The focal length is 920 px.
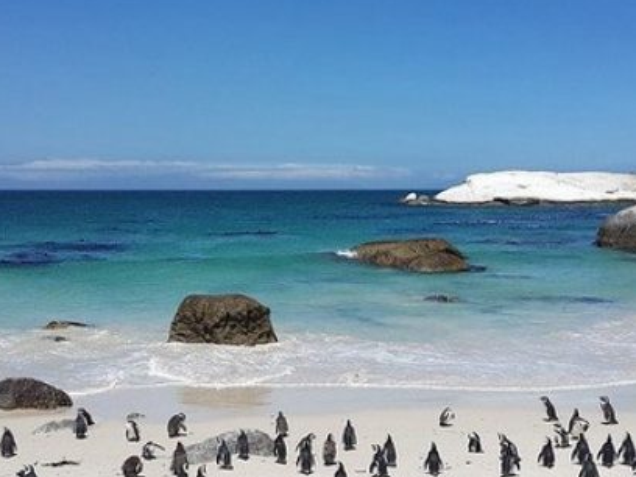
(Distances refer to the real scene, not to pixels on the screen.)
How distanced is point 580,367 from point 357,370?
489cm

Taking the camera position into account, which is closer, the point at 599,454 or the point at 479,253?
the point at 599,454

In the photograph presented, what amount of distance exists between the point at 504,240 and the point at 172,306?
3347 cm

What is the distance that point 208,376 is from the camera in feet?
62.7

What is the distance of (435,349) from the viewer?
22075 millimetres

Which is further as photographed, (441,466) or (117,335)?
(117,335)

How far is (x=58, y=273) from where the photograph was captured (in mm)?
39020

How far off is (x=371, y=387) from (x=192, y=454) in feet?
20.0

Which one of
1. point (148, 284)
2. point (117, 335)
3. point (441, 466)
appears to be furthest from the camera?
point (148, 284)

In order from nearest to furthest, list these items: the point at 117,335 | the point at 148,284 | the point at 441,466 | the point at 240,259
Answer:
the point at 441,466, the point at 117,335, the point at 148,284, the point at 240,259

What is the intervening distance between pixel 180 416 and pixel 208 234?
53.3 m

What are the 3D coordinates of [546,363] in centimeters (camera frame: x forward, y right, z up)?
(2049, 505, -277)

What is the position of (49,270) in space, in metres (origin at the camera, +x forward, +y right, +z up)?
(40.26, -11.77, -1.40)

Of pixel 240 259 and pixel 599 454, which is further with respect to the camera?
pixel 240 259

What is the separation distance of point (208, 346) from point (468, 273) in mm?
18902

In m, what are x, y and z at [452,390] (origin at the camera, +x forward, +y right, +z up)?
(17.93, 2.61, -2.95)

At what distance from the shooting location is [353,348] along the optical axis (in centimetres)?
2203

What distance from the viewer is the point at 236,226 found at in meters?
79.2

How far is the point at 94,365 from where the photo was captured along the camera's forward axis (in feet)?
65.9

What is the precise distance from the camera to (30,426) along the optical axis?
15018 millimetres

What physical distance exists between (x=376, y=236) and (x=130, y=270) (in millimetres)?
28513

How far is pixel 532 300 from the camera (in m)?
30.8

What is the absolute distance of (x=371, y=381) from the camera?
1870 centimetres
